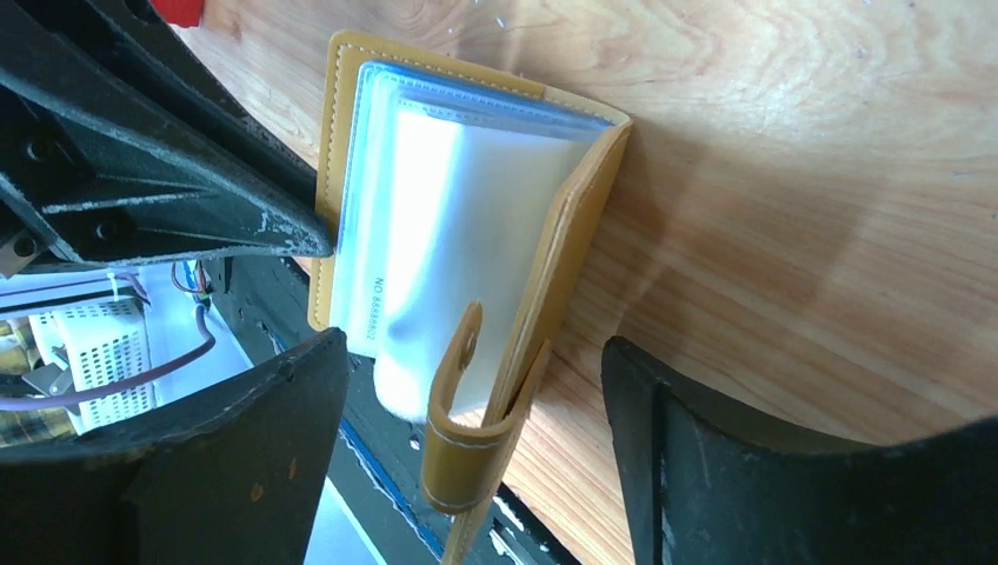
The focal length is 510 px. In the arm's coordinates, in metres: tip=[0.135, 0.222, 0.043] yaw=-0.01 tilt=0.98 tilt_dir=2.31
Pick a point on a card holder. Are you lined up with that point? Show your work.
Card holder: at (468, 155)
Where the gripper would land if it went straight down: (473, 340)
Gap right in the image ≈ 0.013 m
Gap up in the image ≈ 0.053 m
Image right, in the arm's axes = (cos(yaw), sin(yaw)) = (cos(-0.01), sin(-0.01)) = (1.000, -0.010)
Image up, in the arm's axes = (-sin(yaw), cos(yaw)) = (0.010, 1.000)
Move = gap right · image right + gap up · image up = 0.013 · (1.000, -0.010) + 0.053 · (0.010, 1.000) = (0.014, 0.053) m
Goal = tip + move = (0.135, 0.222) + (0.014, 0.053) = (0.149, 0.275) m
Length of the move = √(0.014² + 0.053²) = 0.055 m
Lined up (within 0.02 m)? 0.055 ≥ 0.02, so no
